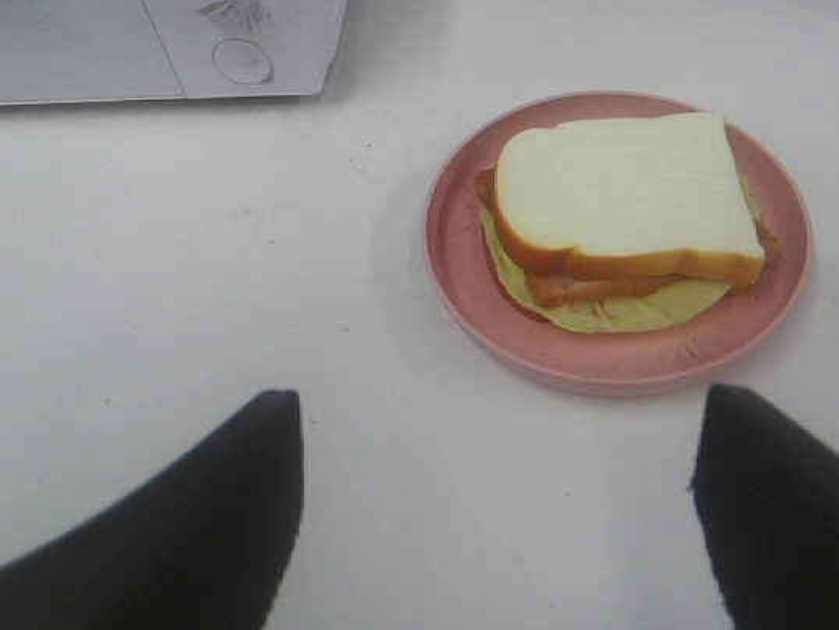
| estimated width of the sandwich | 13.7 centimeters |
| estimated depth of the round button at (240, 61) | 50.2 centimeters |
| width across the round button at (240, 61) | 3.6 centimeters |
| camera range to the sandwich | 39.1 centimeters |
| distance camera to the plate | 39.2 centimeters |
